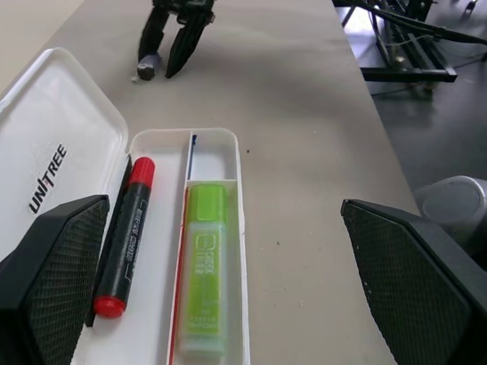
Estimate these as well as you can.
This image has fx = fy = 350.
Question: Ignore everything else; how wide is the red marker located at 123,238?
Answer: To grasp the red marker located at 123,238, the gripper must open about 1.5 cm.

